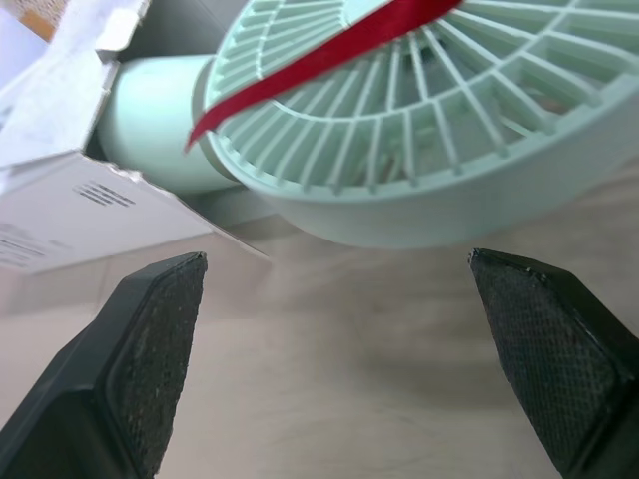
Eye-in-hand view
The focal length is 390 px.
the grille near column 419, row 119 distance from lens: 8.4 centimeters
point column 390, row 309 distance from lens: 14.3 centimeters
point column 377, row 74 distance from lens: 9.8 centimeters
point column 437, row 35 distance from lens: 9.3 centimeters
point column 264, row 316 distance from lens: 17.3 centimeters
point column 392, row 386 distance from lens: 13.0 centimeters
